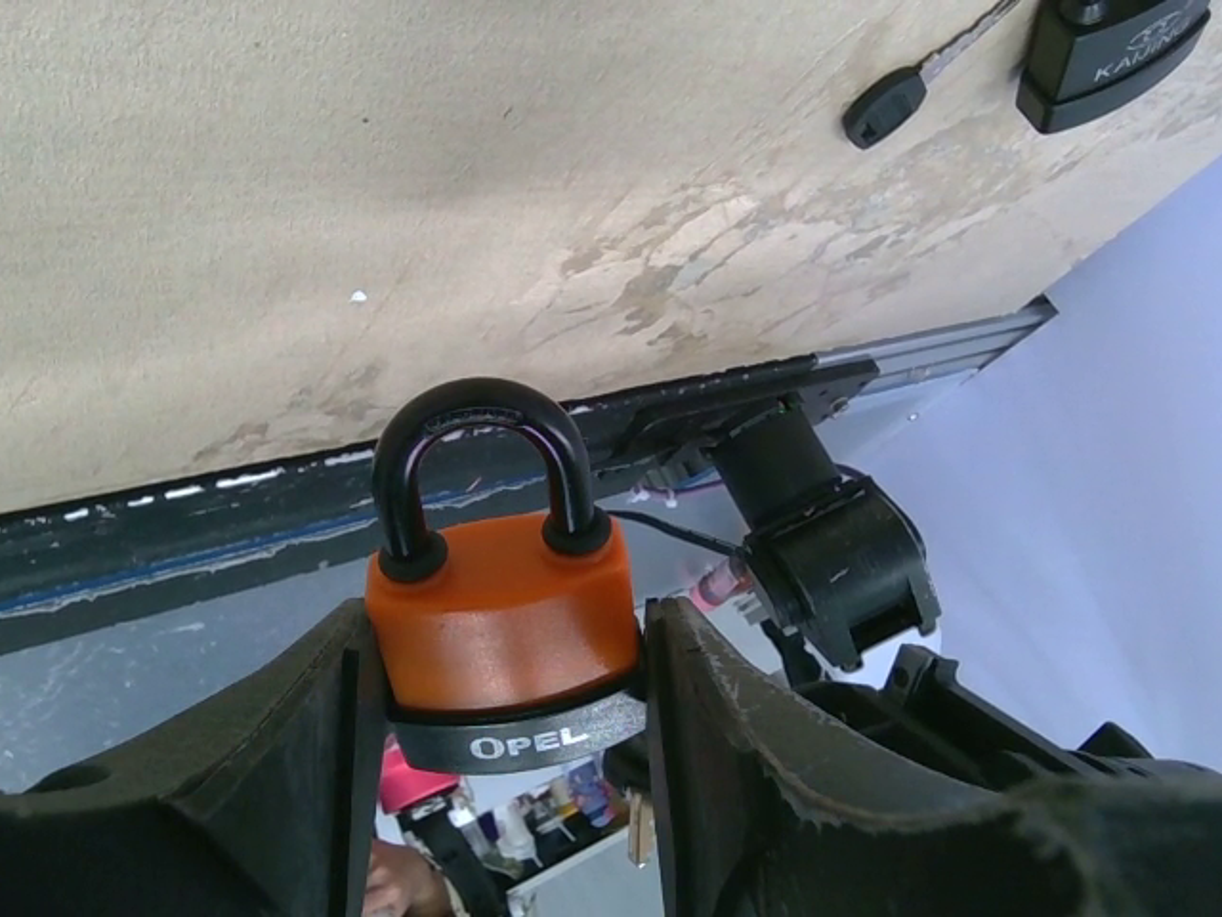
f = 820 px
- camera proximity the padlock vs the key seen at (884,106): The padlock
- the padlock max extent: 5.9 cm
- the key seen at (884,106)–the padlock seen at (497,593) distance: 23.3 cm
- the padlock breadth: 4.0 cm
